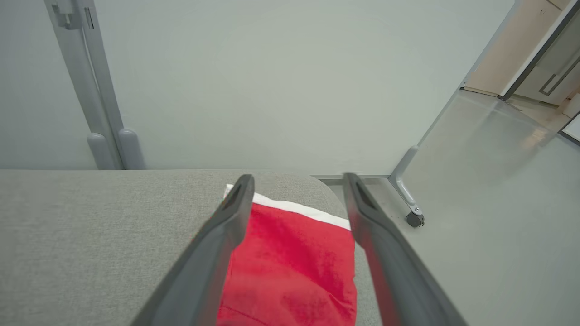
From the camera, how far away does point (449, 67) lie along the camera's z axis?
0.635 metres

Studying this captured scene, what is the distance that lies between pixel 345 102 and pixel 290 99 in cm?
16.5

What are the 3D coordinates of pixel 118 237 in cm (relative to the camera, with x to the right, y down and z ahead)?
(-15.9, 7.0, 20.3)

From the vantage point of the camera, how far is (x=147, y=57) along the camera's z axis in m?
0.447

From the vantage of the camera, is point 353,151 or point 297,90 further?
point 353,151

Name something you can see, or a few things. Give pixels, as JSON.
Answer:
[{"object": "wheeled frame leg", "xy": [411, 203]}]

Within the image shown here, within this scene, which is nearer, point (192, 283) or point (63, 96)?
point (192, 283)

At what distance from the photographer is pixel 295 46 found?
1.639ft

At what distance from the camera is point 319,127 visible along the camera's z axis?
27.03 inches

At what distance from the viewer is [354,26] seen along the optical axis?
1.635 feet

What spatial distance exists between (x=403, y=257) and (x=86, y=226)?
0.263 metres

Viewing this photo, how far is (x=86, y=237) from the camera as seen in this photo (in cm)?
19.3

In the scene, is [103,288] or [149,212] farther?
[149,212]

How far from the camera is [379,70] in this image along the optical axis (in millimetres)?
594

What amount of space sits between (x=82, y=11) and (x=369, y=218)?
1.865ft

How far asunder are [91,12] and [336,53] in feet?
1.612

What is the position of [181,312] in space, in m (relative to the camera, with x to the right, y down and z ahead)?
(-0.025, 0.036, 0.052)

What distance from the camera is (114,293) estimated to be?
0.171 meters
